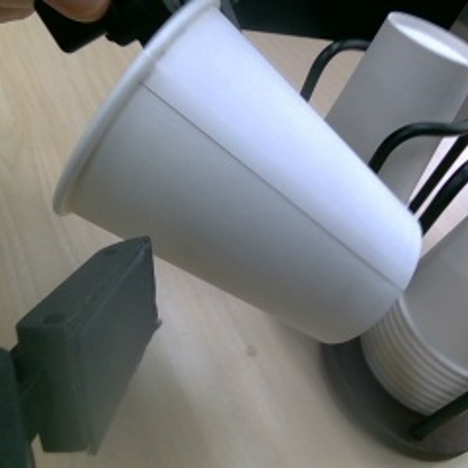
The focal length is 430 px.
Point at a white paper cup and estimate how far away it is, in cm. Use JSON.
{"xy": [211, 168], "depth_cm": 9.8}
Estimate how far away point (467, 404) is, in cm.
18.7
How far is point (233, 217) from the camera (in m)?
0.104
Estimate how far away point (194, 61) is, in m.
0.094
